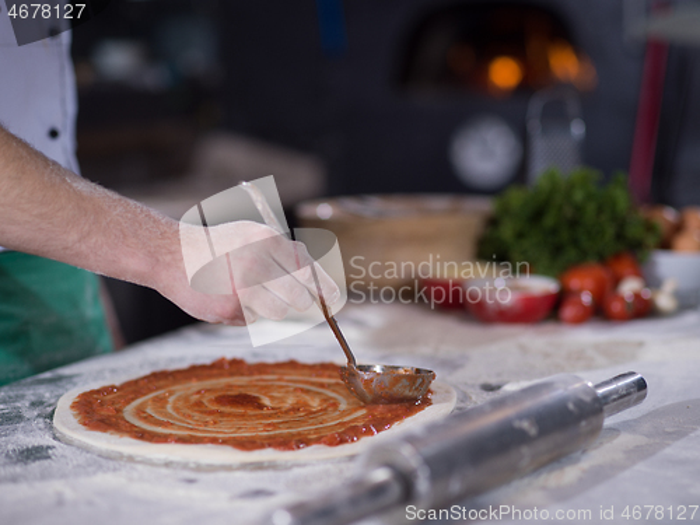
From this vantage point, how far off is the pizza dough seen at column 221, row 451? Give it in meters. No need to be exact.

The depth is 0.79 m.

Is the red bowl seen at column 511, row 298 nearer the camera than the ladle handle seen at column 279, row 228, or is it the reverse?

The ladle handle, it seems.

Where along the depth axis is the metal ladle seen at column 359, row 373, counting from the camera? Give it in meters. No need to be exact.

Somewhere near 0.90 m.

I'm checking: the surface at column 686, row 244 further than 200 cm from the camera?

No

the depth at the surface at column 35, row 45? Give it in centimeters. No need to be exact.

It's roughly 111 cm from the lens.

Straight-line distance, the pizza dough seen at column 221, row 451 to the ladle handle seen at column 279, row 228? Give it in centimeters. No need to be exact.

Roughly 22 cm in a straight line.

